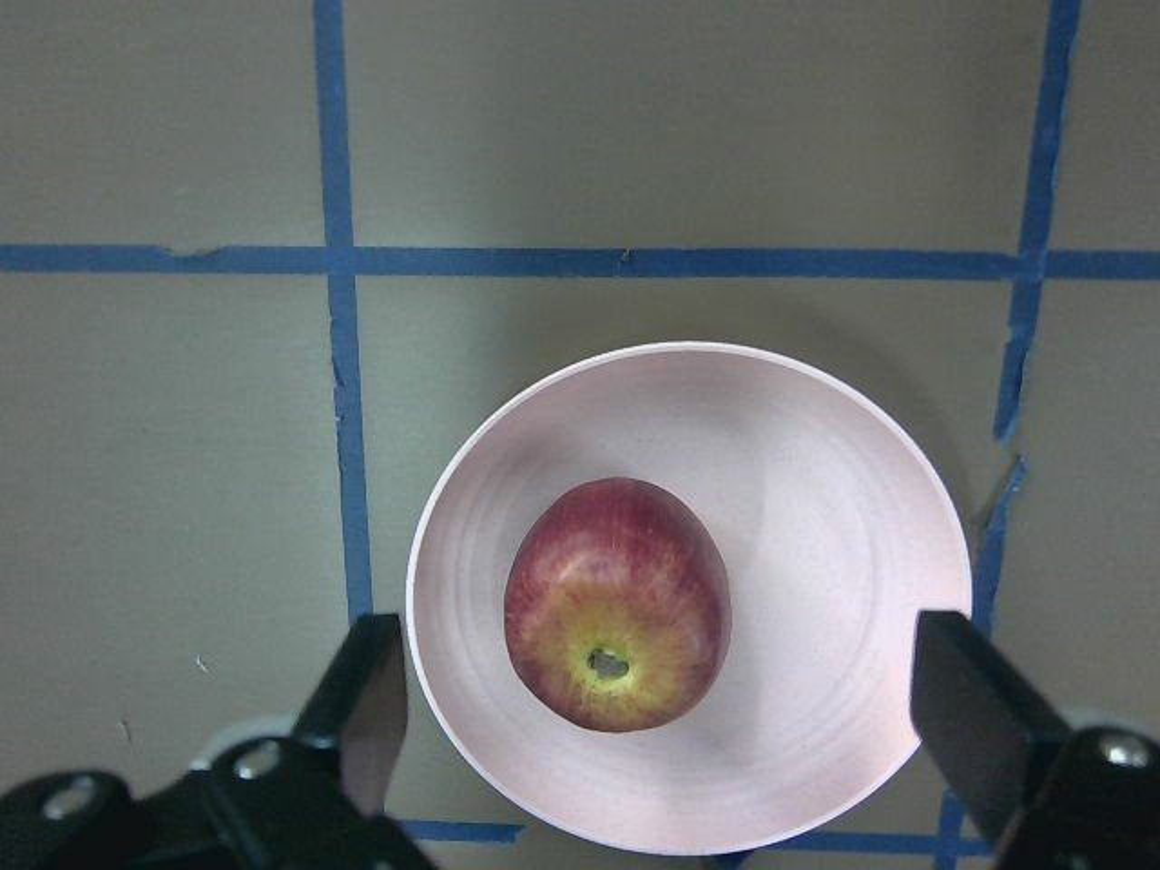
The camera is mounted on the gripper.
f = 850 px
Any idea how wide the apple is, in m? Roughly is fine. 0.07 m.
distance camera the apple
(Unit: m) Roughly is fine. 0.25 m.
